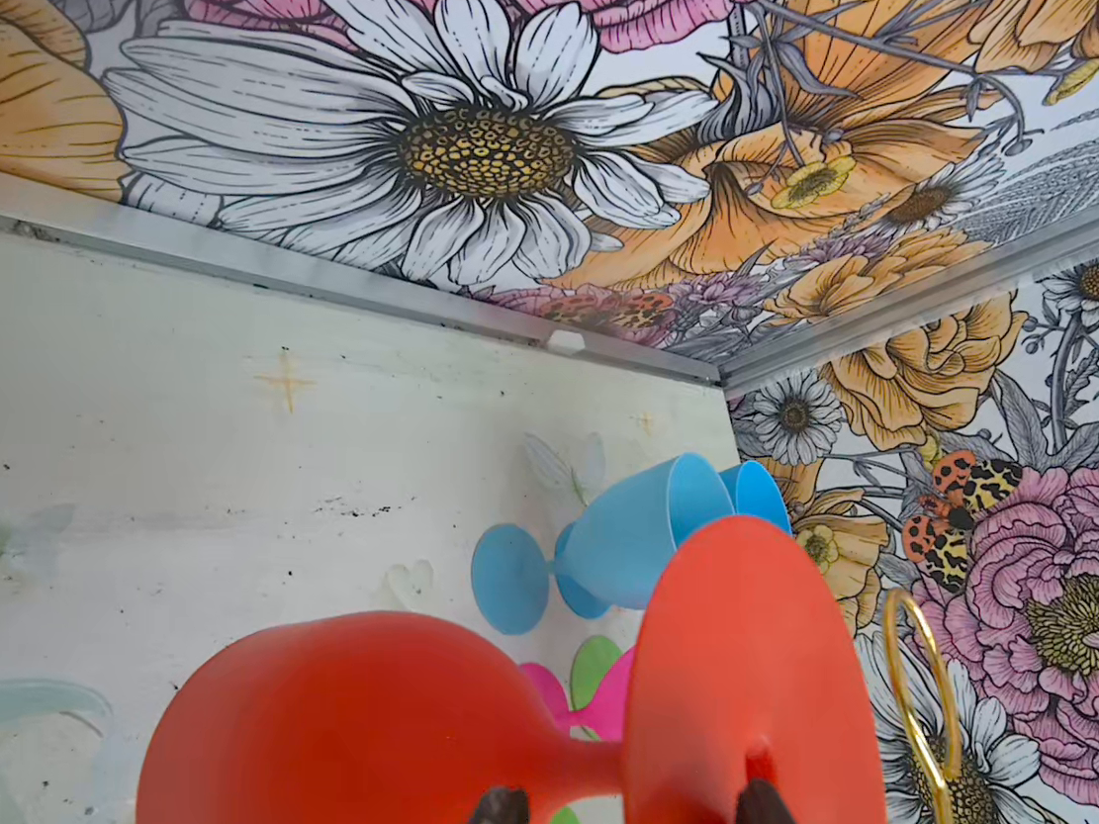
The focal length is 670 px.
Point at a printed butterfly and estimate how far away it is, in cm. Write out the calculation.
Position in the image: (972, 486)
Edges: (923, 574), (984, 461)
Span in the image = √((984 − 923)² + (574 − 461)²) = 128 px
Physical span ≈ 14.2 cm
Distance = focal length × physical span ÷ span in the image = 670 × 14.2 ÷ 128 = 74.3 cm
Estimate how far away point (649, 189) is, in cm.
46.6
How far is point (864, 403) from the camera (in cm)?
84.6
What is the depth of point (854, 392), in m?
0.85
